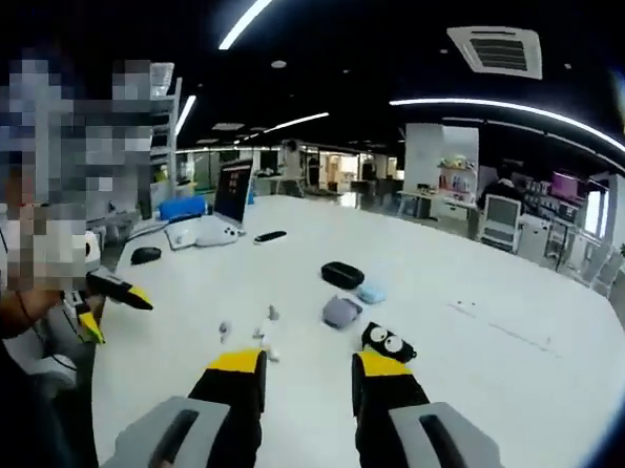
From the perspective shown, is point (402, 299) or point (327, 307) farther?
point (402, 299)

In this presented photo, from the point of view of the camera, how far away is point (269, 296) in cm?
38.0

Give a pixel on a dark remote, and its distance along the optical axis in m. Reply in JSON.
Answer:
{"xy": [268, 235], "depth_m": 0.675}

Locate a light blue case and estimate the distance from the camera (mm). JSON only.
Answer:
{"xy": [371, 293], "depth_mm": 366}

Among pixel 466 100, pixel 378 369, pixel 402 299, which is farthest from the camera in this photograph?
pixel 466 100

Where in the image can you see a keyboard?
[194,233]

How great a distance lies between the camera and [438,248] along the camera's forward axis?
2.131 feet

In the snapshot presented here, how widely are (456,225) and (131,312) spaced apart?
10.390ft

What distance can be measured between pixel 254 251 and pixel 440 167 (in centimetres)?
359.6

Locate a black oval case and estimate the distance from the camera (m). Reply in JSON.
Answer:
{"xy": [342, 274], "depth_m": 0.421}

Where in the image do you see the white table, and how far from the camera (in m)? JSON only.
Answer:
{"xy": [478, 349], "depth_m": 0.226}

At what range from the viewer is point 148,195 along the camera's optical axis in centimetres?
102.1

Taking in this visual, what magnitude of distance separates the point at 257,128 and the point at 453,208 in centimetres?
498.7

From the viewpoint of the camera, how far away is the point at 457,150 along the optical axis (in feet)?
9.847

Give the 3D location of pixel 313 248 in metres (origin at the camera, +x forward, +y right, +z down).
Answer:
(0.616, 0.003, 0.040)

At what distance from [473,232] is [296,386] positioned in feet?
9.939

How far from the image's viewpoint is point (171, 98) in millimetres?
1460

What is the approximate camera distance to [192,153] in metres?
5.117

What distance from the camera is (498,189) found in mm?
1671

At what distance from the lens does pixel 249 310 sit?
1.103 ft

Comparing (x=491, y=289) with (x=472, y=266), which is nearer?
(x=491, y=289)

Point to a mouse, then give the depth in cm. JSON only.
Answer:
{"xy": [145, 255], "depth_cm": 47.6}

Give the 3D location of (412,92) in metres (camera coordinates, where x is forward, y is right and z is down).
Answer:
(2.969, 1.703, -2.467)
